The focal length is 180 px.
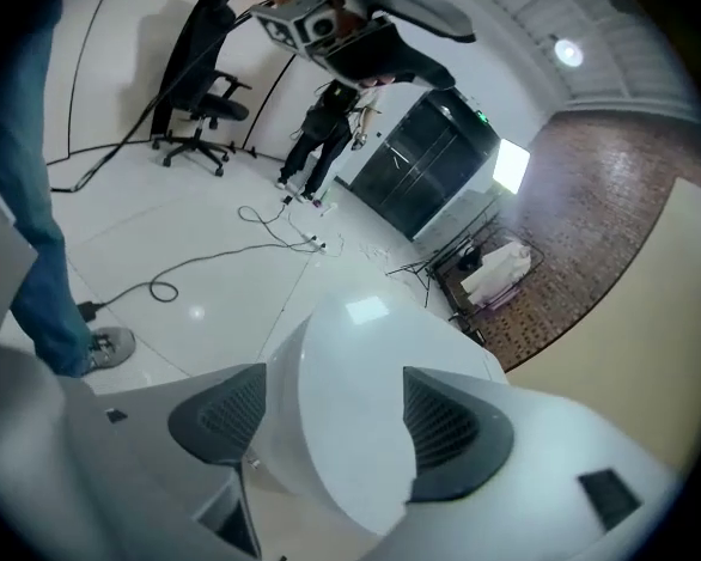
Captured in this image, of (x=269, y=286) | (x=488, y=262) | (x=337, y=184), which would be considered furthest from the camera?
(x=337, y=184)

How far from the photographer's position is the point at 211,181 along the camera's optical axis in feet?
3.15

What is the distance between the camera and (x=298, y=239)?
3.812ft

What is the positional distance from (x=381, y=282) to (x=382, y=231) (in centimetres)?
167.3

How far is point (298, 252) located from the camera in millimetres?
1068

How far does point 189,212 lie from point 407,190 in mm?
4052

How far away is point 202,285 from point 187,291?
0.210 feet

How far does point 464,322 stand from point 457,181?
312.8 centimetres

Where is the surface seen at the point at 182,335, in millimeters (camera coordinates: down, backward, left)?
(170, -406, 507)

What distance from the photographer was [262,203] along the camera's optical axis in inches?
46.38

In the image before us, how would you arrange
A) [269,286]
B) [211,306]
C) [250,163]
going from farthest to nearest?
[250,163] > [269,286] > [211,306]

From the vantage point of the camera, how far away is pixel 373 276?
152.6cm

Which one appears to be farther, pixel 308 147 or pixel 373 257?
pixel 373 257

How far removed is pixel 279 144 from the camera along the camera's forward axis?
1.91 meters

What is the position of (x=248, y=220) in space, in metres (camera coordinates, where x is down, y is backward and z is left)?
(-0.363, -0.958, 0.609)

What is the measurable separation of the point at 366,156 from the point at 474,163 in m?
2.41

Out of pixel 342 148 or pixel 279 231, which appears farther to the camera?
pixel 342 148

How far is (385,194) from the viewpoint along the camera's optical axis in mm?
3817

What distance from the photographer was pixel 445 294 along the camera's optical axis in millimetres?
2971

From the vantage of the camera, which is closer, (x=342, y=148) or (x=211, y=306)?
(x=211, y=306)

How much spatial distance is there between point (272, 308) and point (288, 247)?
472mm

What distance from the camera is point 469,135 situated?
289.7 cm

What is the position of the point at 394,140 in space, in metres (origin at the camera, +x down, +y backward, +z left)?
(-2.850, -3.145, -0.941)
